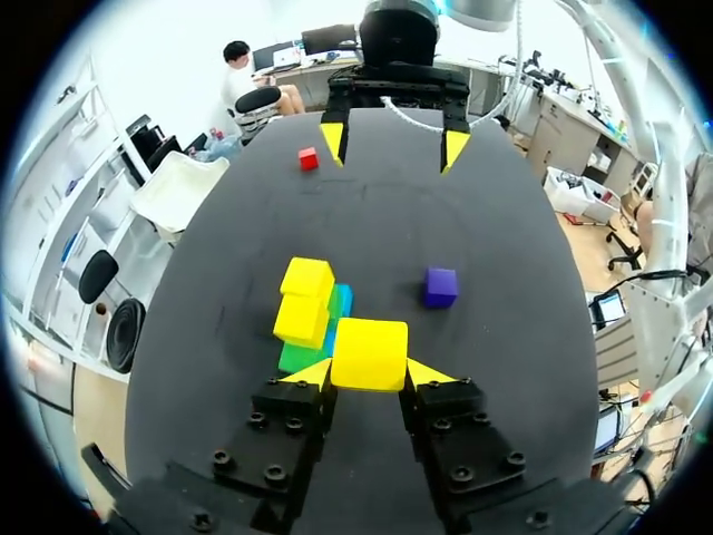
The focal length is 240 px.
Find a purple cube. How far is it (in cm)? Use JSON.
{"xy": [440, 287], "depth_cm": 22.6}
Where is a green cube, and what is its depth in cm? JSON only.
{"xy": [298, 357], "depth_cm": 16.9}
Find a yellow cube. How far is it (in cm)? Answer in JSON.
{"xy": [370, 353], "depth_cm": 9.3}
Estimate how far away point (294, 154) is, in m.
0.439
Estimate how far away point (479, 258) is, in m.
0.276
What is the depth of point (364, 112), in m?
0.541
